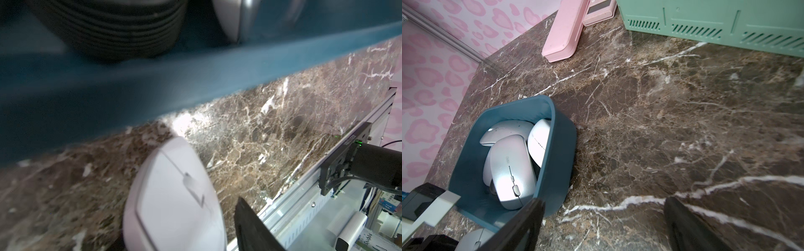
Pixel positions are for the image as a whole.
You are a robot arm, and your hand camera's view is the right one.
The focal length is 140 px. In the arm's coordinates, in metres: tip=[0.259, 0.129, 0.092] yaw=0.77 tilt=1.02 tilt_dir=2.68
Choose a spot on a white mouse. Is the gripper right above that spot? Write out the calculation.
White mouse: pixel (537, 143)
Spot straight below the gripper: (636, 205)
Offset right in the image ≈ -0.140 m
Offset up in the image ≈ 0.078 m
Image right, in the arm's axes = (cos(yaw), sin(yaw)) = (cos(0.77), sin(0.77)) = (0.718, 0.696)
Image up, in the arm's axes = (-sin(yaw), cos(yaw)) = (-0.696, 0.718)
Move = offset right · image right + offset up · image up = -0.140 · (0.718, 0.696) + 0.078 · (-0.696, 0.718) = (-0.155, -0.041) m
Target = tip + move = (0.259, 0.129) + (-0.155, -0.041) = (0.104, 0.088) m
Length of the move = √((-0.155)² + (-0.041)²) = 0.160 m
Lined up (within 0.02 m)? 0.160 ≥ 0.02, so no
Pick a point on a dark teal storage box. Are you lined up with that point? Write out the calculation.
Dark teal storage box: pixel (562, 139)
Spot straight below the gripper: (636, 205)
Offset right in the image ≈ -0.082 m
Offset up in the image ≈ 0.072 m
Image right, in the arm's axes = (cos(yaw), sin(yaw)) = (cos(0.77), sin(0.77)) = (0.718, 0.696)
Image up, in the arm's axes = (-sin(yaw), cos(yaw)) = (-0.696, 0.718)
Move = offset right · image right + offset up · image up = -0.082 · (0.718, 0.696) + 0.072 · (-0.696, 0.718) = (-0.109, -0.005) m
Target = tip + move = (0.259, 0.129) + (-0.109, -0.005) = (0.150, 0.124) m
Length of the move = √((-0.109)² + (-0.005)²) = 0.109 m
Lined up (within 0.02 m)? 0.109 ≥ 0.02, so no
